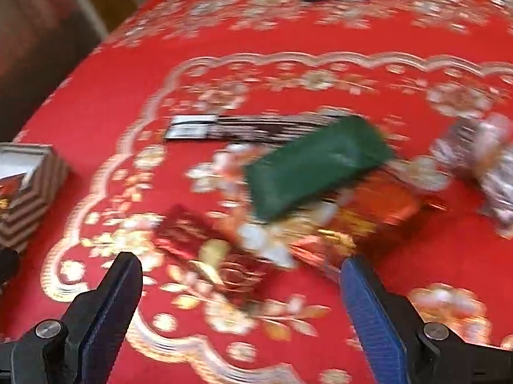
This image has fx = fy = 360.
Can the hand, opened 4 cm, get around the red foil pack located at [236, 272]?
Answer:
Yep
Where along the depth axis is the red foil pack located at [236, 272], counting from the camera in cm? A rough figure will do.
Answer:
19 cm
